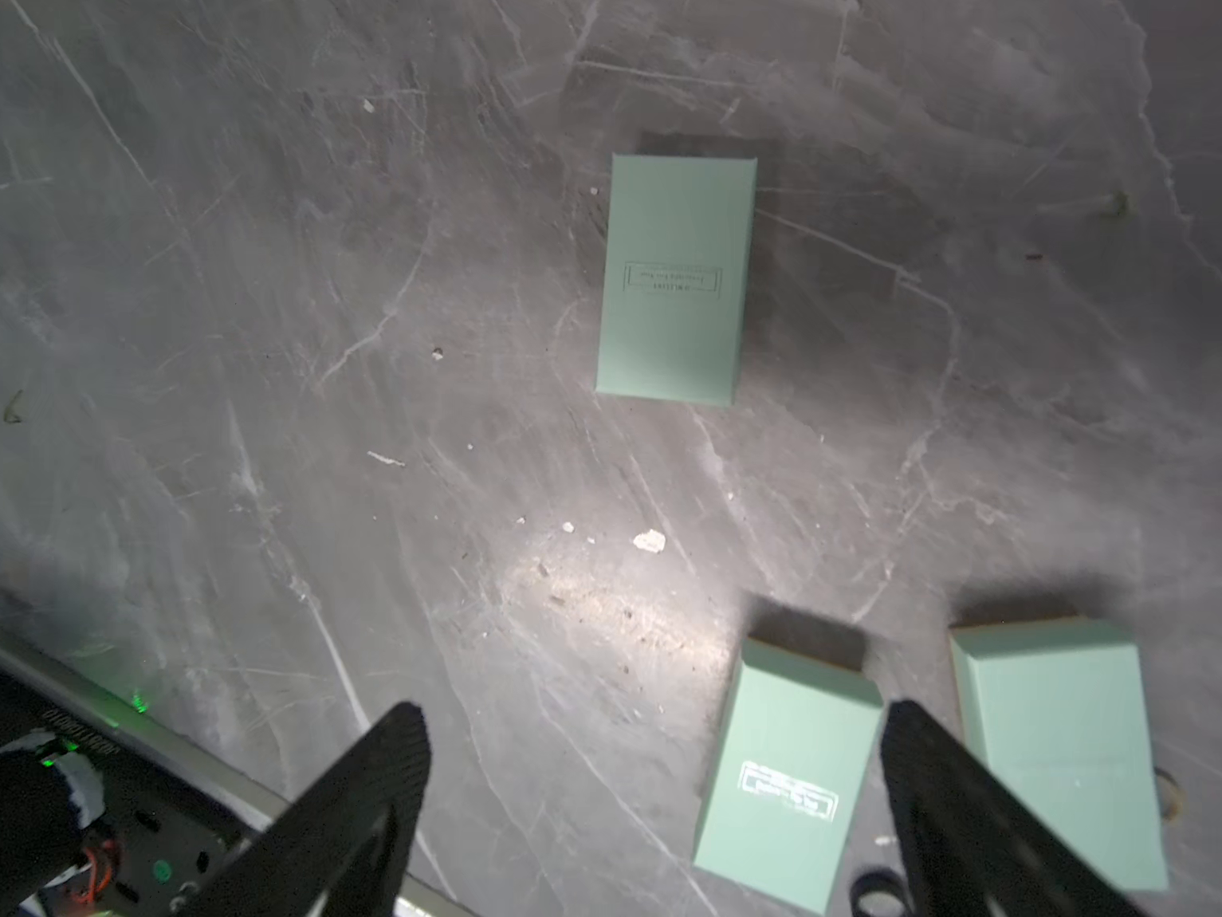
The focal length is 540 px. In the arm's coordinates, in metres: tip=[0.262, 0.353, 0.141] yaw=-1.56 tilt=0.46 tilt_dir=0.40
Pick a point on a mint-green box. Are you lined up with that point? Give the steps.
Mint-green box: at (803, 709)
Spot straight below the gripper: (699, 546)
Gap right in the picture ≈ 0.040 m
Gap up in the picture ≈ -0.046 m
Picture right, in the arm's axes = (cos(yaw), sin(yaw)) = (cos(-1.56), sin(-1.56)) = (0.011, -1.000)
Picture up, in the arm's axes = (-sin(yaw), cos(yaw)) = (1.000, 0.011)
Move = gap right × picture right + gap up × picture up = 0.040 × (0.011, -1.000) + (-0.046) × (1.000, 0.011) = (-0.046, -0.041) m
New position = tip + move = (0.262, 0.353) + (-0.046, -0.041) = (0.216, 0.312) m
Length of the move = √((-0.046)² + (-0.041)²) = 0.062 m
Lined up (within 0.02 m)? 0.062 ≥ 0.02, so no
